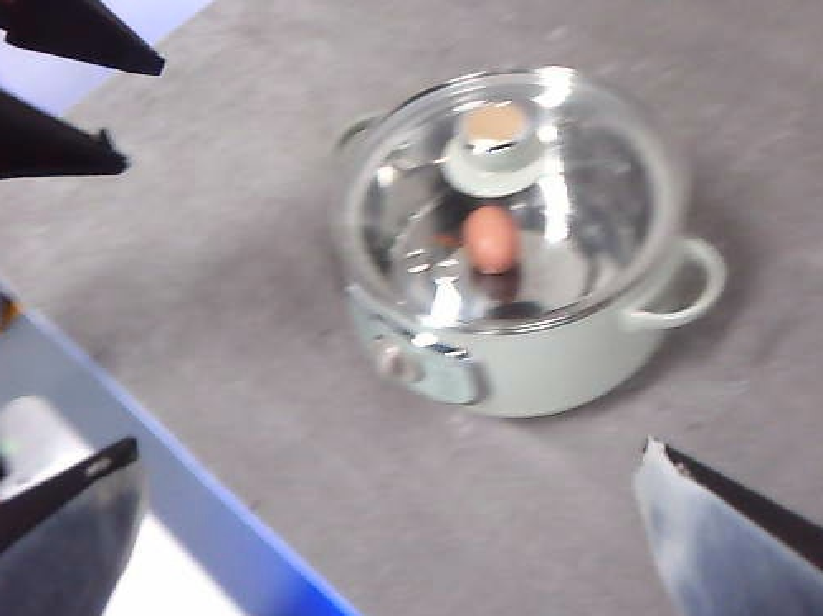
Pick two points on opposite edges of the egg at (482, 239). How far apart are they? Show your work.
Real span: about 3.9 cm
Endpoints: (463, 239), (519, 239)
Span in pixels = 519 - 463 = 56 px
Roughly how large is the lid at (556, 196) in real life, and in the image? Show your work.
Real span: about 23.4 cm
Endpoints: (339, 215), (687, 186)
Span in pixels = sqrt((687 - 339)^2 + (215 - 186)^2) = 349 px
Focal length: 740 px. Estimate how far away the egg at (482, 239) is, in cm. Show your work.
Depth = focal length * real span / span in pixels = 740 * 3.9 / 56 = 51.5 cm
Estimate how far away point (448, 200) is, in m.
0.63
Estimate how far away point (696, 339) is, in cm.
56.7
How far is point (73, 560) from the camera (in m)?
0.10
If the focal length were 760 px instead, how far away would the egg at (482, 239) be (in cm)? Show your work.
Depth = focal length * real span / span in pixels = 760 * 3.9 / 56 = 52.9 cm
